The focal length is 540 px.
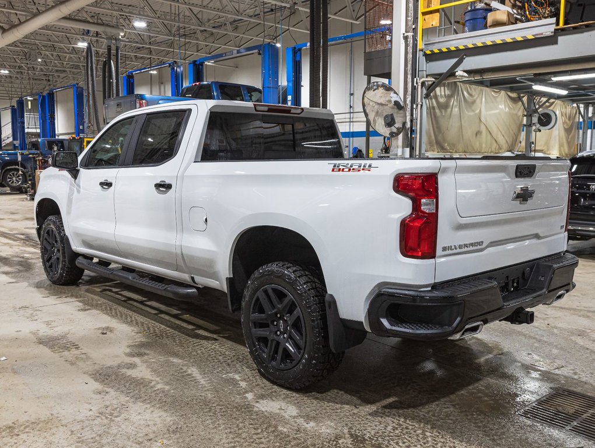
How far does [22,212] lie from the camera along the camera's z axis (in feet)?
45.8

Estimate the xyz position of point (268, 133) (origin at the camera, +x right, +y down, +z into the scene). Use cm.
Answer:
(-24, -72, 431)

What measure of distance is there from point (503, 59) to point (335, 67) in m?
14.9

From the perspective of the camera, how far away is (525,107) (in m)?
13.0

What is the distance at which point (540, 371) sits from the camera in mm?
3617

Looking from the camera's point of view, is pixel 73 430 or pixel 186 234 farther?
pixel 186 234

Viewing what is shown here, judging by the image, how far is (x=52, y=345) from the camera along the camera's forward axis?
399cm

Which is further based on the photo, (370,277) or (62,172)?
(62,172)

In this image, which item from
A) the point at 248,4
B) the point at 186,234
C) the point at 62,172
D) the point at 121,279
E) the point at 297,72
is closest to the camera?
the point at 186,234

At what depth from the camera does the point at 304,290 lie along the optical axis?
298 cm

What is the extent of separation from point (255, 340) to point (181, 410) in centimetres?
62

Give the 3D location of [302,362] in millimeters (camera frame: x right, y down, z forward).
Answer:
(28, 781, 3043)

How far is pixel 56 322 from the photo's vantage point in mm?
4559

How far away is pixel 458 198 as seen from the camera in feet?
8.69

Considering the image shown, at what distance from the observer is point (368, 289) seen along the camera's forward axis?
271cm

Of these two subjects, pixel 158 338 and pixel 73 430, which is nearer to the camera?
pixel 73 430

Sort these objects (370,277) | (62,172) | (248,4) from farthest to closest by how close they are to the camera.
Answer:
(248,4), (62,172), (370,277)

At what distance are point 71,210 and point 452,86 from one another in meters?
8.59

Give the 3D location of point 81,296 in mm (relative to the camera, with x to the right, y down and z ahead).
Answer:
(-2169, 729, 5414)

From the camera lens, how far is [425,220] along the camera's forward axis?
2.55m

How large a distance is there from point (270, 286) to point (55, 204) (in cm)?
364

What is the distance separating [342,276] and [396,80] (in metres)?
7.08

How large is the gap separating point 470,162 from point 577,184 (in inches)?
219
